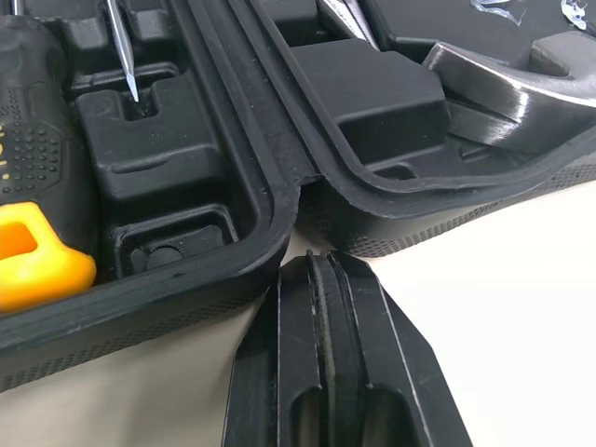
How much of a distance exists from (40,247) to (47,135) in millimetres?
30

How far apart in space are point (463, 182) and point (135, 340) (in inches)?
3.01

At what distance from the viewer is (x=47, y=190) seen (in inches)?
2.87

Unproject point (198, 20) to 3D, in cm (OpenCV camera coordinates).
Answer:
(-2.8, -5.8, 10.5)

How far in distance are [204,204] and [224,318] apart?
30 millimetres

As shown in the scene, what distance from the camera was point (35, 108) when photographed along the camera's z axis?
0.280ft

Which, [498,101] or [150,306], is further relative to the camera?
[498,101]

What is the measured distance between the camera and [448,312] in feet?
0.32

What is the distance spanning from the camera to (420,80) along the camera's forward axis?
0.10 metres

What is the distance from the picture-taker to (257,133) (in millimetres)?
83

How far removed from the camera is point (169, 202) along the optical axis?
0.302 feet

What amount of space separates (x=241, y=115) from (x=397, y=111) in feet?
0.14

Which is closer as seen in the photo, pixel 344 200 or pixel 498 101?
pixel 344 200

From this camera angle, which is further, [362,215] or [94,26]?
[94,26]

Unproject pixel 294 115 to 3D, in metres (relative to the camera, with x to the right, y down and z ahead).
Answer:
(-0.001, -0.026, 0.087)

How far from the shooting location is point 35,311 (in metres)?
0.06

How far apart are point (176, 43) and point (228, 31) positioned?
0.060ft

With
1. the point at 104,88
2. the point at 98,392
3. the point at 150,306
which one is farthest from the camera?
the point at 104,88

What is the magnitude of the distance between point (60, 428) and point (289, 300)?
59 mm

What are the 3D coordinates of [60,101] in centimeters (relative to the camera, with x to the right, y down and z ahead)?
(-6.1, -3.1, 9.3)

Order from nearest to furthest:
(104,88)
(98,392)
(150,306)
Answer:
1. (150,306)
2. (98,392)
3. (104,88)

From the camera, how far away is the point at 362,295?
69mm

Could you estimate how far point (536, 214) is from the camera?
0.386 ft
